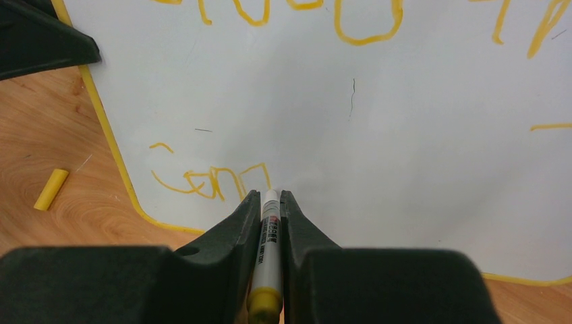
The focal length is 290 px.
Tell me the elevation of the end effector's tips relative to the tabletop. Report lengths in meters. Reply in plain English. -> The fingertips are 0.127 metres off the tabletop.
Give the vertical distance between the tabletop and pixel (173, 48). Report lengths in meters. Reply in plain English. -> Measured up from the tabletop, pixel (173, 48) is at 0.151 metres.
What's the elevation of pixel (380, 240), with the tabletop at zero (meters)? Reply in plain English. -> Measured up from the tabletop, pixel (380, 240) is at 0.049 metres.
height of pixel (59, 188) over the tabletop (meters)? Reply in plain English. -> Pixel (59, 188) is 0.000 metres above the tabletop.
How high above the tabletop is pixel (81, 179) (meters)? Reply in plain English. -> Pixel (81, 179) is 0.000 metres above the tabletop.
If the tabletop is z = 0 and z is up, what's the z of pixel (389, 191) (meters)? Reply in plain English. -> Relative to the tabletop, the height of pixel (389, 191) is 0.089 metres.
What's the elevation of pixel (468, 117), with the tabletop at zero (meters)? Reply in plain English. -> Relative to the tabletop, the height of pixel (468, 117) is 0.136 metres.
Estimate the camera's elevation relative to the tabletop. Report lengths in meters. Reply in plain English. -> The lens's height over the tabletop is 0.275 metres.
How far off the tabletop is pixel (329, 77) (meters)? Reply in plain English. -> Pixel (329, 77) is 0.146 metres above the tabletop.
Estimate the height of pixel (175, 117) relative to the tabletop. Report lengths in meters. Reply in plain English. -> Relative to the tabletop, the height of pixel (175, 117) is 0.116 metres.
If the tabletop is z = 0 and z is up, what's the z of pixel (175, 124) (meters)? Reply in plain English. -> Relative to the tabletop, the height of pixel (175, 124) is 0.112 metres.
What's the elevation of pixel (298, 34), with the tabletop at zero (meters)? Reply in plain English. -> Pixel (298, 34) is 0.162 metres above the tabletop.
